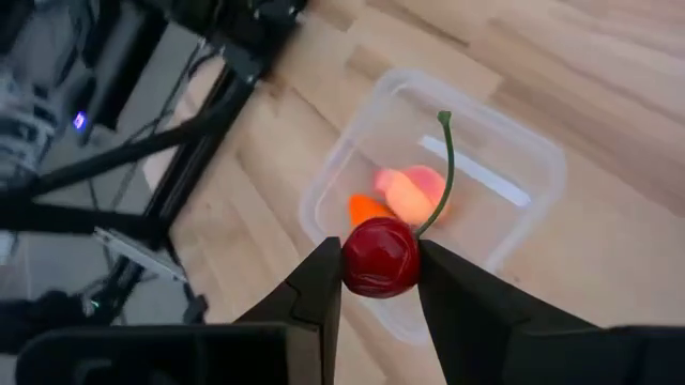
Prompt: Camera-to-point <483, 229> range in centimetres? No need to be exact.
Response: 29 cm

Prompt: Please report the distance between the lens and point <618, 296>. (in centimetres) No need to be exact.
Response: 23 cm

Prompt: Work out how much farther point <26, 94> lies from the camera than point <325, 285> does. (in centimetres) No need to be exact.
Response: 282 cm

